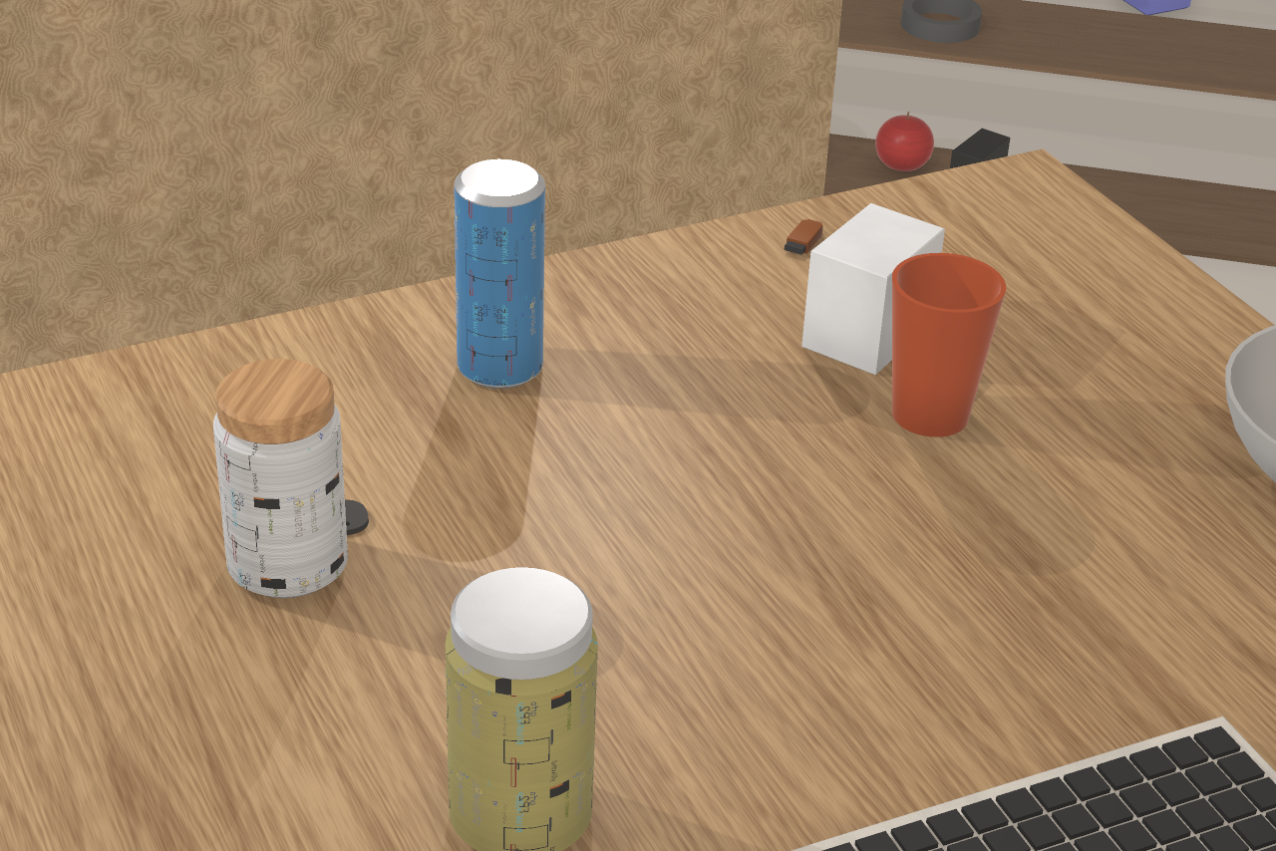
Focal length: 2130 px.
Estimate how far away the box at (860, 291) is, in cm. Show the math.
Physical size ≈ 10.2 cm
Endpoints: (834, 359), (892, 210)
Size in pixels = sqrt((892 - 834)^2 + (359 - 210)^2) = 160 px
Depth = focal length * physical size / size in pixels = 2130 * 10.2 / 160 = 135.8 cm
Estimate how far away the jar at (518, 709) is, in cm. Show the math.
Physical size ≈ 6.6 cm
Endpoints: (447, 709), (595, 709)
Size in pixels = 595 - 447 = 148 px
Depth = focal length * physical size / size in pixels = 2130 * 6.6 / 148 = 95.0 cm
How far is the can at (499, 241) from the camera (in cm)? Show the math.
Physical size ≈ 14.0 cm
Endpoints: (499, 159), (499, 388)
Size in pixels = 388 - 159 = 229 px
Depth = focal length * physical size / size in pixels = 2130 * 14.0 / 229 = 130.2 cm
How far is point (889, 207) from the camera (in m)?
1.505
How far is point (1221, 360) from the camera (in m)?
1.358
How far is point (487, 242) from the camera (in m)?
1.239
